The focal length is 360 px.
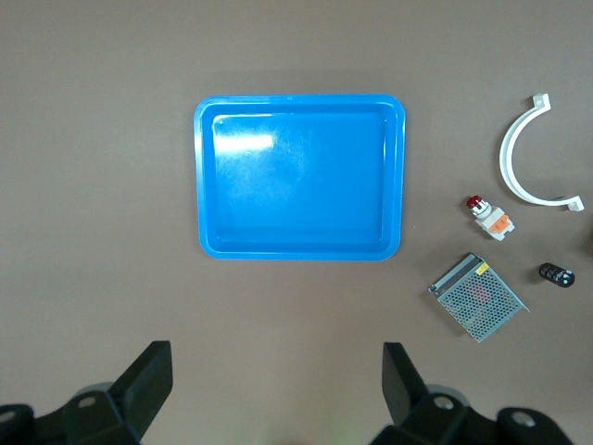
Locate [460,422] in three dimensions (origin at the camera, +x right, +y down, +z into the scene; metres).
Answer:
(0.044, 0.053, 0.097)

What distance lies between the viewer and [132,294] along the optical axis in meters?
0.65

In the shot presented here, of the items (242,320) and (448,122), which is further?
(242,320)

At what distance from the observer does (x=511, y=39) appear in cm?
55.7

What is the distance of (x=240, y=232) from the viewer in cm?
62.5

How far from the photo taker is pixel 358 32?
1.850 feet

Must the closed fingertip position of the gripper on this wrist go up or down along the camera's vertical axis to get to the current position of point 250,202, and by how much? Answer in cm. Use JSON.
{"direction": "up", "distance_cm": 10.3}

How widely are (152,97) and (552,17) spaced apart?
2.114 ft

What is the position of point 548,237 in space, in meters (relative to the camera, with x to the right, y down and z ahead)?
(0.426, 0.019, 0.608)

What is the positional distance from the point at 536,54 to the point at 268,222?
1.659 ft

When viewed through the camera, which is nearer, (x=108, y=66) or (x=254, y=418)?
(x=108, y=66)

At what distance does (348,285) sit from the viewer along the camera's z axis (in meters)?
0.63

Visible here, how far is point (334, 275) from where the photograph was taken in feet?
2.07

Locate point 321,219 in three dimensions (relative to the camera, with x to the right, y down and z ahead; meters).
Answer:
(0.038, -0.012, 0.615)

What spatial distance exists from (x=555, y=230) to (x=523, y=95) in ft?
0.77

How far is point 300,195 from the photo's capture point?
60.9cm

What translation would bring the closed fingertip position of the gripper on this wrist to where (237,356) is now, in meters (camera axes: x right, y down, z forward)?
(-0.105, 0.179, 0.502)

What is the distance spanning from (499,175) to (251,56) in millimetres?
452

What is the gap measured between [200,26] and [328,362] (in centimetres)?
61.7

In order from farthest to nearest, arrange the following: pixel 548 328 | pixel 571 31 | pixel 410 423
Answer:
pixel 548 328
pixel 571 31
pixel 410 423

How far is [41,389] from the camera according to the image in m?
0.69

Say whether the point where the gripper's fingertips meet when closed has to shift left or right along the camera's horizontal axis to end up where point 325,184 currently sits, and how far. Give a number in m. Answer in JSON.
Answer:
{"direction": "right", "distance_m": 0.054}

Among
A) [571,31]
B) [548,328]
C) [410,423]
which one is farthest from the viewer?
[548,328]

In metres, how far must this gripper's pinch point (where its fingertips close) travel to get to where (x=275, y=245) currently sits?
0.46

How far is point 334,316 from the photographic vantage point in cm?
64.6

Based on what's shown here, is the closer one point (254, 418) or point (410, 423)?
point (410, 423)

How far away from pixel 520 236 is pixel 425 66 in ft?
1.07
